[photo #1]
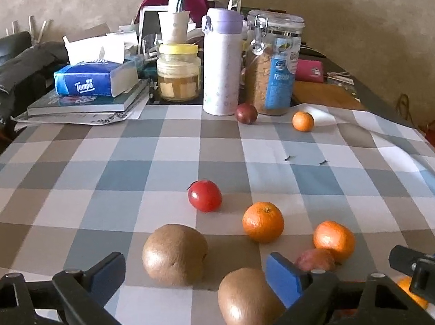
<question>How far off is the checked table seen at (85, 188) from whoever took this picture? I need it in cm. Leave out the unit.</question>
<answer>33.5</answer>
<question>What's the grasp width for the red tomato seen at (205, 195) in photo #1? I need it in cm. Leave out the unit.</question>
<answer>3.6</answer>
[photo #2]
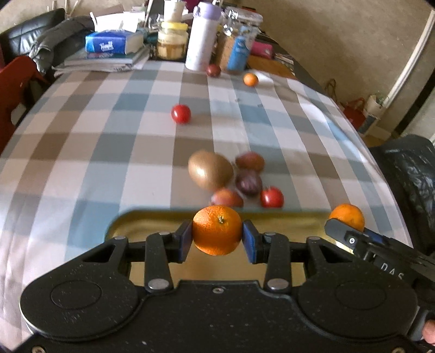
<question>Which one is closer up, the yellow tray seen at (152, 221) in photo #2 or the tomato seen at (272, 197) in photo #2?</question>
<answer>yellow tray</answer>
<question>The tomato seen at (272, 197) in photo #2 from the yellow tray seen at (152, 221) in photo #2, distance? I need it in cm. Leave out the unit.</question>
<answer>15.2</answer>
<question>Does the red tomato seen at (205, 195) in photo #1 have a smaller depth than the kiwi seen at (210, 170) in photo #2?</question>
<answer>no</answer>
